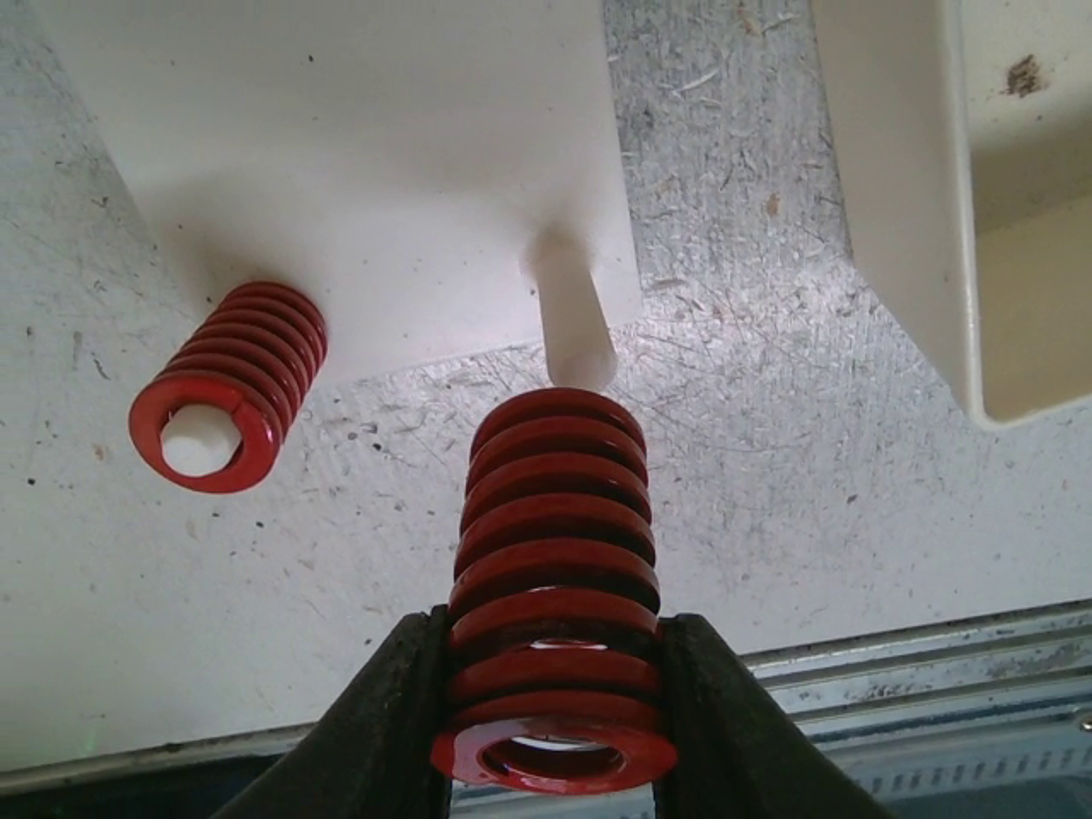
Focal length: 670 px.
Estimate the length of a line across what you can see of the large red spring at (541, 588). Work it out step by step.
Real span ≈ 2.8 cm
Edge pixels: (457, 579), (657, 602)
Span in the image = √((657 - 457)² + (602 - 579)²) = 201 px
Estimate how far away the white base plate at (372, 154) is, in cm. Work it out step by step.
Real span ≈ 12.1 cm
Edge pixels: (132, 191), (623, 191)
Span in the image = 623 - 132 = 491 px
Distance = focal length × real span / span in the image = 670 × 12.1 / 491 = 16.5 cm
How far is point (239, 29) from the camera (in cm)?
14.5
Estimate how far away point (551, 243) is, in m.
0.17
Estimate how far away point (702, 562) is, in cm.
25.7
